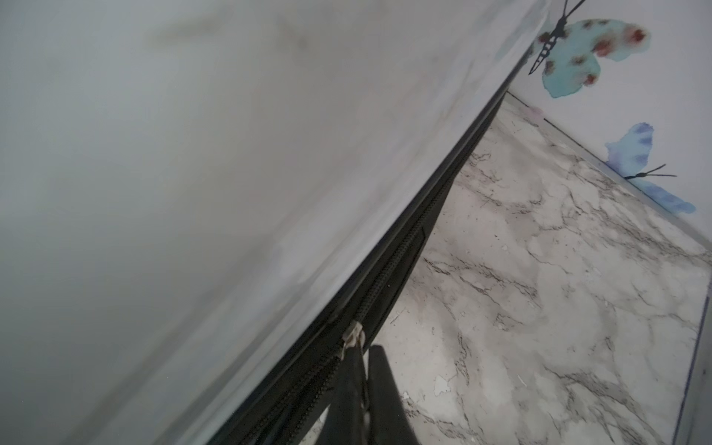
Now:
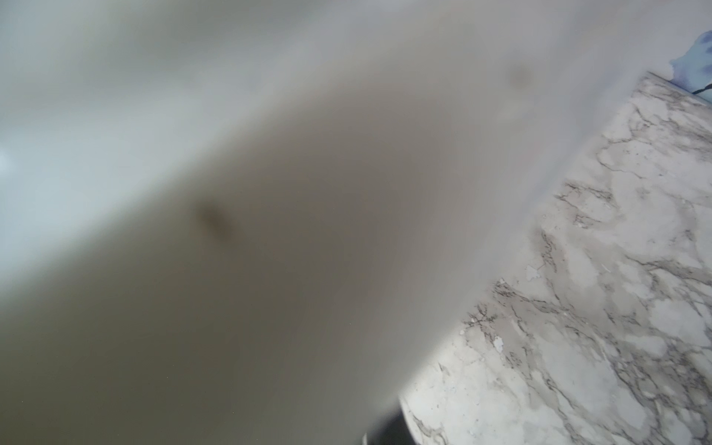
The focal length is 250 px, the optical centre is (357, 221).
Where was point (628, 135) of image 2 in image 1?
[559, 222]
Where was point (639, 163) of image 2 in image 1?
[567, 256]
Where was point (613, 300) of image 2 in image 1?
[526, 421]
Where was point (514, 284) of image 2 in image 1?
[419, 400]
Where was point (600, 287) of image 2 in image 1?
[513, 405]
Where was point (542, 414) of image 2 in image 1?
out of view
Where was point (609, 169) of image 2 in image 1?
[536, 260]
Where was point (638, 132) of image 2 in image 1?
[569, 220]
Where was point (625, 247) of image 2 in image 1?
[544, 355]
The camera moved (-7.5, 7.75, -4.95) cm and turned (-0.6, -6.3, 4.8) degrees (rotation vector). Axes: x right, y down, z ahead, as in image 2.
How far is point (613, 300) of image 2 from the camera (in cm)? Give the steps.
In image 1: (526, 421)
Lens distortion: small, but non-square pixels can throw off triangulation
Depth: about 26.0 cm
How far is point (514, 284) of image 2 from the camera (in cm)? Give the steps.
In image 1: (419, 400)
Lens distortion: small, but non-square pixels can throw off triangulation
Depth: about 26.4 cm
